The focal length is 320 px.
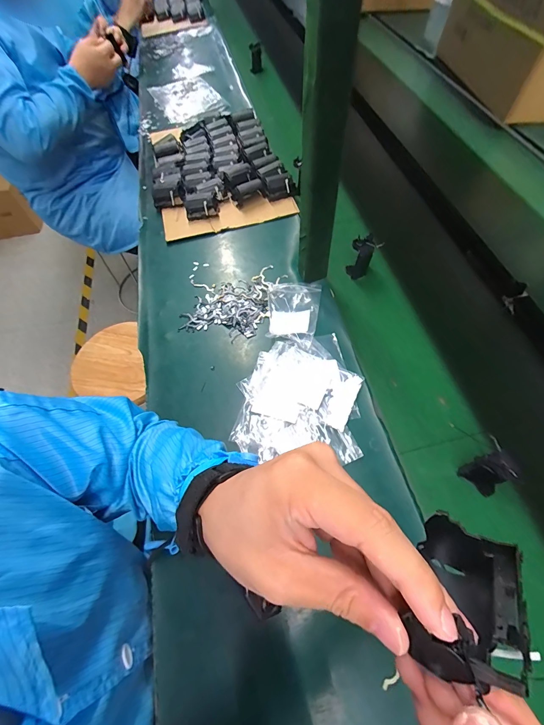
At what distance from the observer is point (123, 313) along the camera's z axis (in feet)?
5.381

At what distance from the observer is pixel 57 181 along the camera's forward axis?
0.949 m

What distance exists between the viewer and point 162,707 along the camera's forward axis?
0.333 meters

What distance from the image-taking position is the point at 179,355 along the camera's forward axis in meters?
0.550

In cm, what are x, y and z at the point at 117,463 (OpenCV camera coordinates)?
(-15.7, 10.2, 32.6)

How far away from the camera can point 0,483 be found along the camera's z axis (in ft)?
0.773

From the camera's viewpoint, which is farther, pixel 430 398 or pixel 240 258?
pixel 240 258

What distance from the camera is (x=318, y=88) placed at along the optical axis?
0.342 meters

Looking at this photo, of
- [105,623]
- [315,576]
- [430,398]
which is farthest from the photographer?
[430,398]

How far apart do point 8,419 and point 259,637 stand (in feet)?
1.148

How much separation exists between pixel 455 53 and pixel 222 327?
4.003 ft

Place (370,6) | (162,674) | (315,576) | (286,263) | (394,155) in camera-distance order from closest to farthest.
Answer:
1. (315,576)
2. (162,674)
3. (286,263)
4. (394,155)
5. (370,6)

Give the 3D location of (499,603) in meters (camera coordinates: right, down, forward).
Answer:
(0.110, 0.117, 0.157)

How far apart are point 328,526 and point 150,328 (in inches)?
20.02

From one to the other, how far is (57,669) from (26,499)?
0.120m

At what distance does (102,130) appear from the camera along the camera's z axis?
0.999 metres

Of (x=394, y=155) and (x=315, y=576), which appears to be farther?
(x=394, y=155)

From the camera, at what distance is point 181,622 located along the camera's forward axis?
0.372 m

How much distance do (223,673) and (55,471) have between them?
0.288 meters

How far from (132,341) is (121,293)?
805 mm

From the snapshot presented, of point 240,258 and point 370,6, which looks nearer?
point 240,258

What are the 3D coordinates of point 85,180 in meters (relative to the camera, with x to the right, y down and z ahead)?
(-0.568, -0.555, 0.980)

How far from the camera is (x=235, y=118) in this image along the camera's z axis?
0.813m
